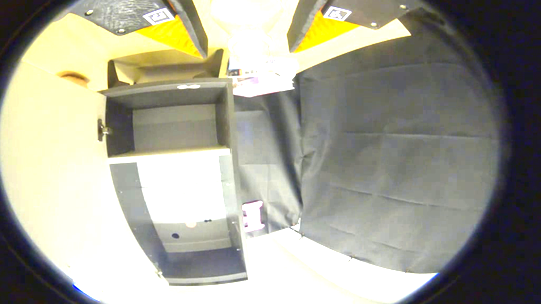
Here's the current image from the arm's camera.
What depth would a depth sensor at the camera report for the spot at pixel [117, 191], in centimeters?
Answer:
approximately 33.3 cm
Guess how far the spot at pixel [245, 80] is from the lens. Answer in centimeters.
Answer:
approximately 62.6 cm
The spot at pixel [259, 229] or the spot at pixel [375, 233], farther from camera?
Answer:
the spot at pixel [259, 229]
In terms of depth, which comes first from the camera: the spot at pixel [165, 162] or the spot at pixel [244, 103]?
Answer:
the spot at pixel [165, 162]
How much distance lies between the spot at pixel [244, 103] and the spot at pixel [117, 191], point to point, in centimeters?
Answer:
approximately 91.8 cm
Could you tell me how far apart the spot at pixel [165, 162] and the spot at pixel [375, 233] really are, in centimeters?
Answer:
approximately 130.6 cm
